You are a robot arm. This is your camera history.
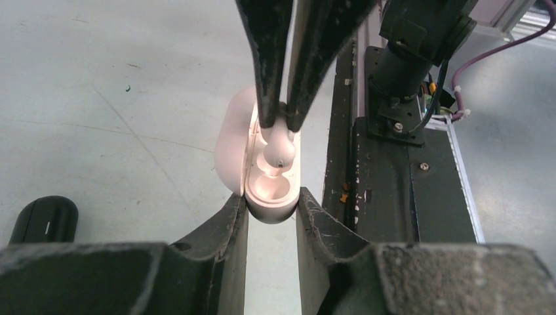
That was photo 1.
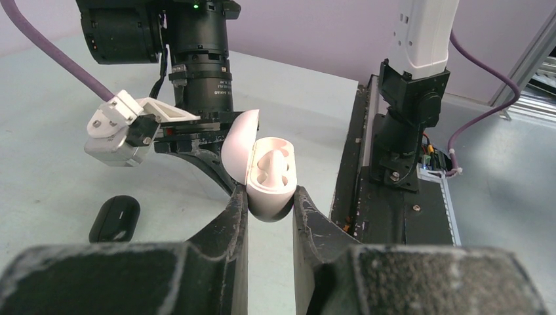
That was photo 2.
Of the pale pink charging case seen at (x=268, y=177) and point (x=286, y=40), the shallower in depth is the pale pink charging case seen at (x=268, y=177).
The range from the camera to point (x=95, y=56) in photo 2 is 25 cm.
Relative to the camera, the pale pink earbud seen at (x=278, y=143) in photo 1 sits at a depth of 11 cm.
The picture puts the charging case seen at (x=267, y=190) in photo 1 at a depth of 12 cm.
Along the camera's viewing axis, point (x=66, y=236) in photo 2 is 29 cm out.
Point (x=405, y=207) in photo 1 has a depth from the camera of 28 cm.
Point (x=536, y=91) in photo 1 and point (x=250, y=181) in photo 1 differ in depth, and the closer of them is point (x=250, y=181) in photo 1.
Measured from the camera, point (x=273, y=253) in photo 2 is 31 cm away.
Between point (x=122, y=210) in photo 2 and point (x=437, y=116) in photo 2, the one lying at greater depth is point (x=437, y=116) in photo 2.
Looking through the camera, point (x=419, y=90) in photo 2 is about 36 cm away.
